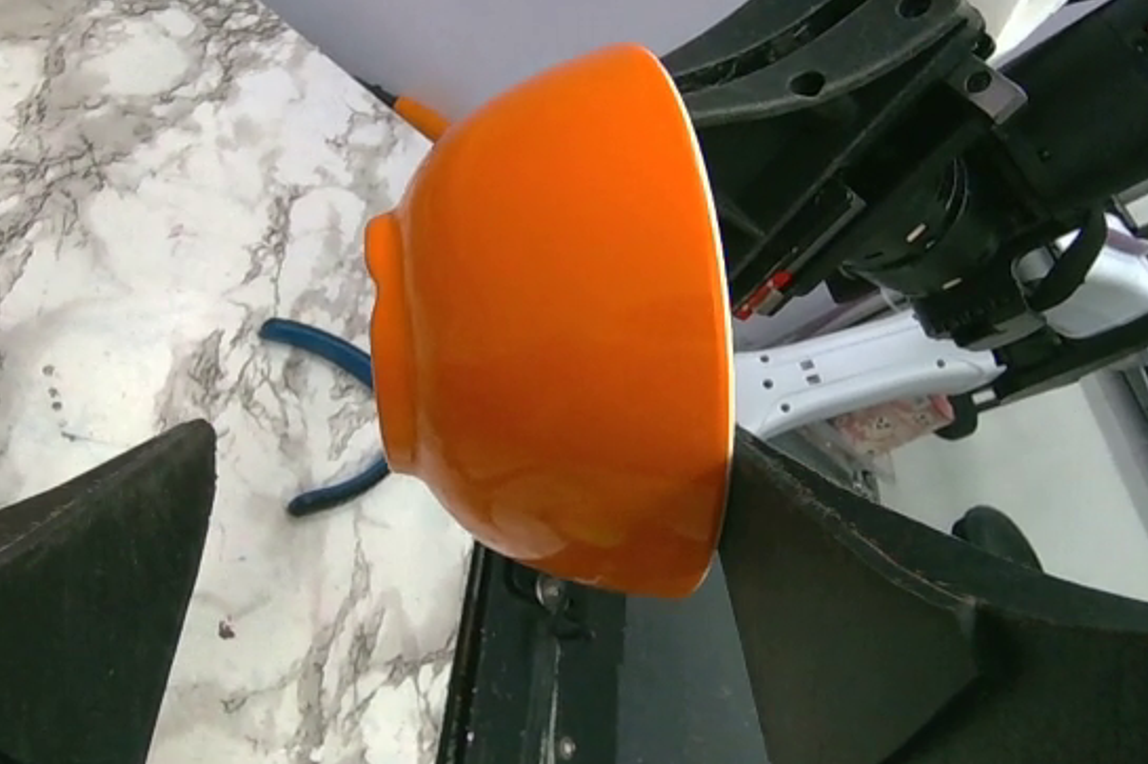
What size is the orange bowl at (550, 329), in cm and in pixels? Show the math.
Real size: about 9.7 cm
Edge pixels: (534, 75), (566, 577)
Apparent size = sqrt((566 - 534)^2 + (577 - 75)^2) = 503 px
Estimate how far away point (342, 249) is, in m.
0.586
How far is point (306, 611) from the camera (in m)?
0.441
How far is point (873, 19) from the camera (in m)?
0.212
